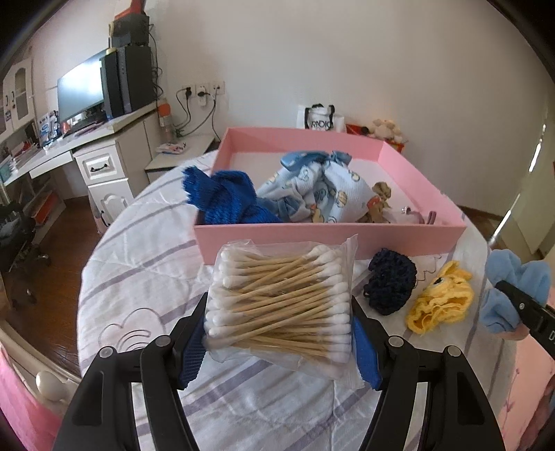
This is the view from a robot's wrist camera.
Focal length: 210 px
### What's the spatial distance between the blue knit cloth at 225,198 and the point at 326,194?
3.8 inches

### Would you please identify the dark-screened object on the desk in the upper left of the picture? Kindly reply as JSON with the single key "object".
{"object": "computer monitor"}

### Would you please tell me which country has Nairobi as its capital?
Kenya

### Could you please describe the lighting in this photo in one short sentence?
The scene is brightly and fairly evenly lit.

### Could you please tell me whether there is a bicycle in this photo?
No, there is no bicycle in view.

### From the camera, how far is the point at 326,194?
8.3 inches

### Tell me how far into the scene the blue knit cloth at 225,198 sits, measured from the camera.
7.3 inches

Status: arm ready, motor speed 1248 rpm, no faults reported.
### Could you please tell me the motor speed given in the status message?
1248 rpm

